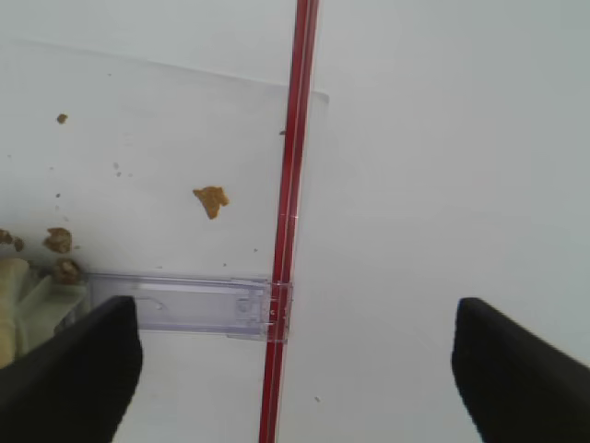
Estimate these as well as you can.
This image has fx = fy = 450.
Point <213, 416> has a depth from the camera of two hundred ninety-two millimetres.
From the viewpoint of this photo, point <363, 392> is two hundred ninety-two millimetres away.
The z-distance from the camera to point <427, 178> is two hundred fifty millimetres.
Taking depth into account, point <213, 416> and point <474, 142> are two hundred thirty-one millimetres apart.
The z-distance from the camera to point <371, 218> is two hundred fifty-six millimetres.
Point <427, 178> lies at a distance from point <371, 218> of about thirty-seven millimetres.
